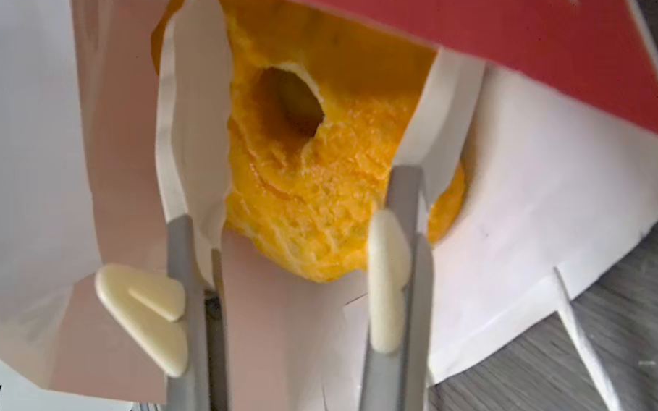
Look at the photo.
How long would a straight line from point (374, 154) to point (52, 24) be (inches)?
The distance is about 3.9 in.
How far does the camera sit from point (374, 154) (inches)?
Estimated at 6.7 in.
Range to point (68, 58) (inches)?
4.4 in or so.
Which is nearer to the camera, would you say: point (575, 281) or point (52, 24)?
That's point (52, 24).
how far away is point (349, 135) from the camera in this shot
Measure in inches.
Somewhere near 6.7 in.
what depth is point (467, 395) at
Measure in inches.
The camera is 7.2 in from point (467, 395).
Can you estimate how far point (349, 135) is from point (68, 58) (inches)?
It's about 3.5 in.
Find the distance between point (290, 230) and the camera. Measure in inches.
It's roughly 7.6 in from the lens.
